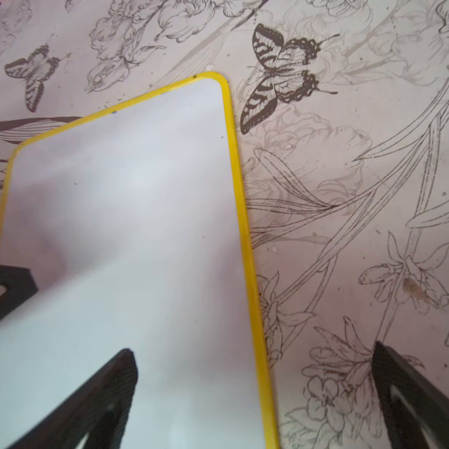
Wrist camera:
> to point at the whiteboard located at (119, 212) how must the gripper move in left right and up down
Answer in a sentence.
The offset is 10.0cm to the left and 1.0cm up.
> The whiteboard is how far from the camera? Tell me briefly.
Roughly 18.5cm from the viewpoint.
